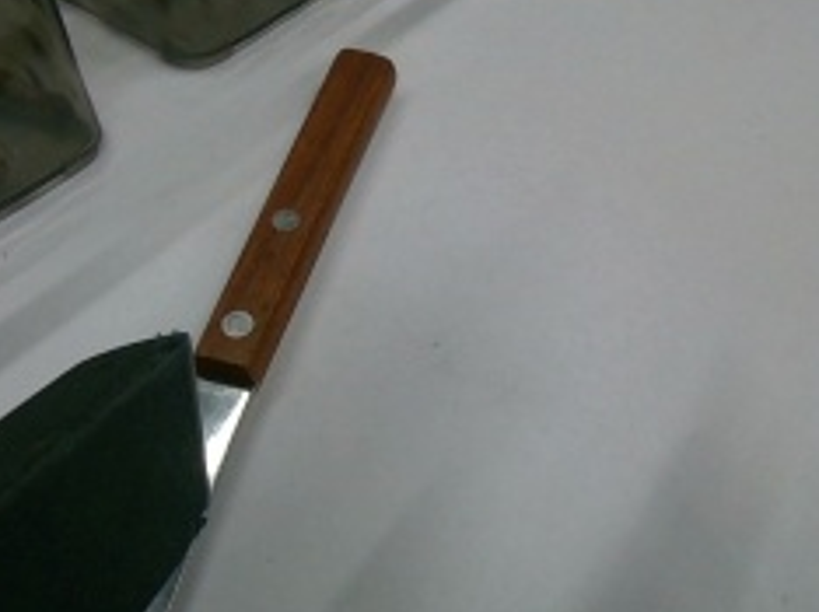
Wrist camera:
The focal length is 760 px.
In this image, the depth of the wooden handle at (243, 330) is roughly 142 millimetres.
